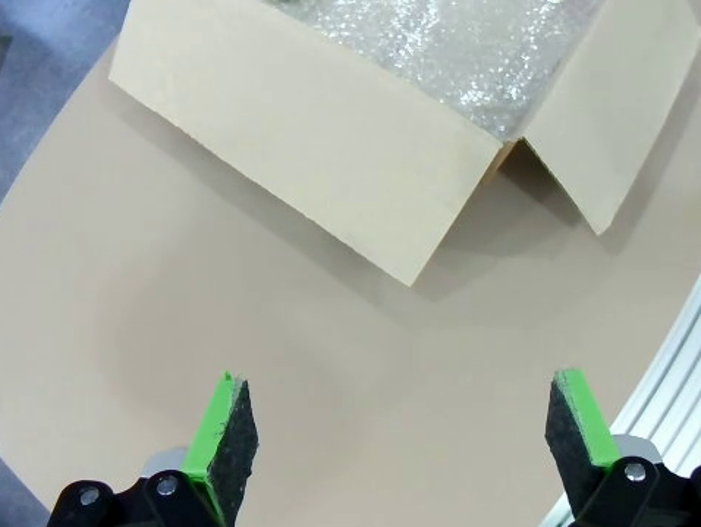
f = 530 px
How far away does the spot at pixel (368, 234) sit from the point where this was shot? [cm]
Its depth is about 39.8 centimeters.
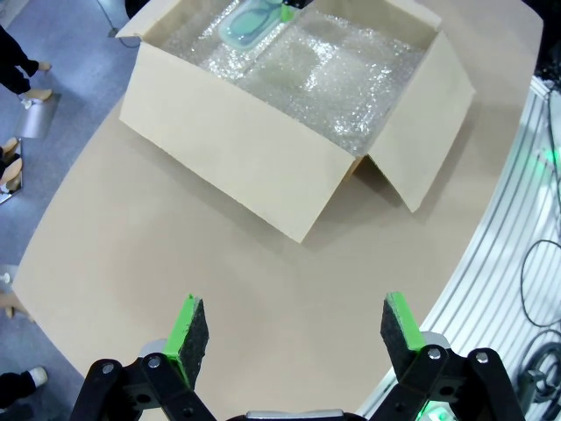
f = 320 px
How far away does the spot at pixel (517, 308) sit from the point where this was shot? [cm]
Its depth is about 53.2 centimeters.
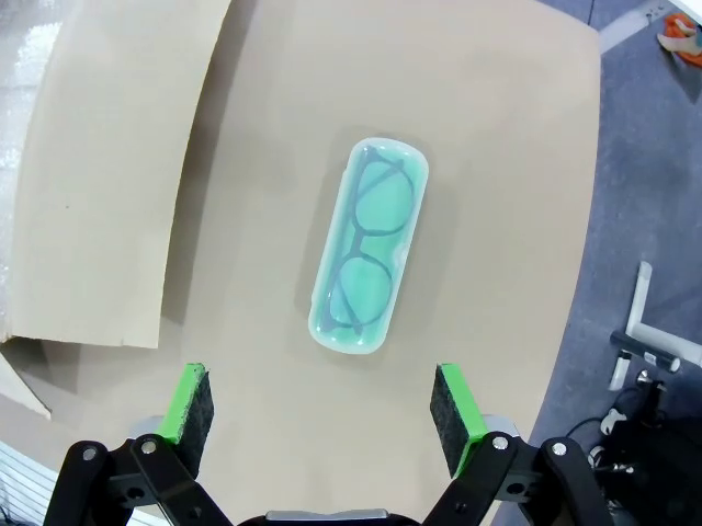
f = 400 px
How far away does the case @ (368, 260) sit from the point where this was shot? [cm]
Its depth is about 30.0 centimeters.
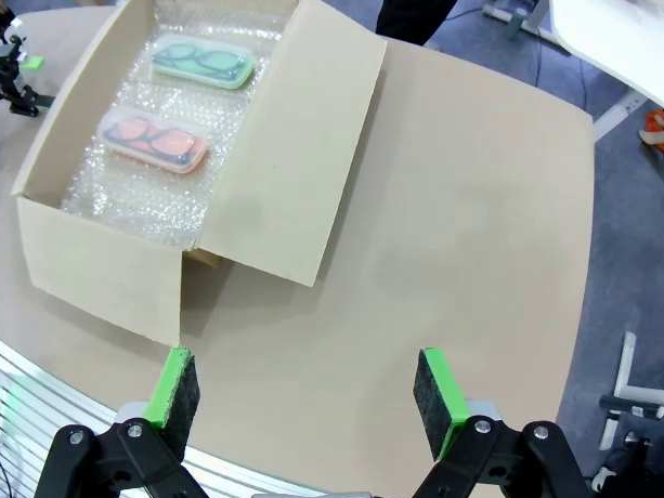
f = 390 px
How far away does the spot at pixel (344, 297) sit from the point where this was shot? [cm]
Its depth is about 43.8 centimeters.
